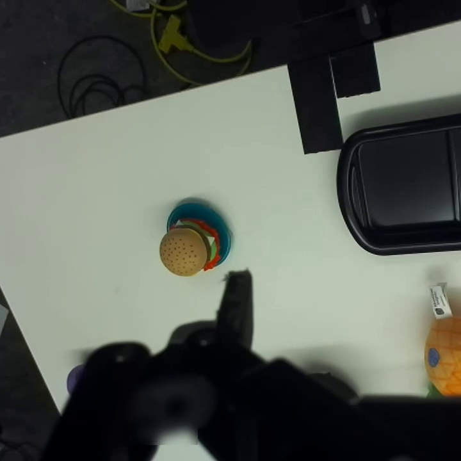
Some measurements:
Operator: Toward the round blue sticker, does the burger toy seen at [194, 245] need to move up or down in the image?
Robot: down
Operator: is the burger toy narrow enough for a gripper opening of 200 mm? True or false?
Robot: true
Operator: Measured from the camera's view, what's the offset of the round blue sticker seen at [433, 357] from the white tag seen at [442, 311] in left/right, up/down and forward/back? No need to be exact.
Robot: 12 mm left, 55 mm down and 3 mm back
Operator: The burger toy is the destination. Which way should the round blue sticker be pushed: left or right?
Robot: left
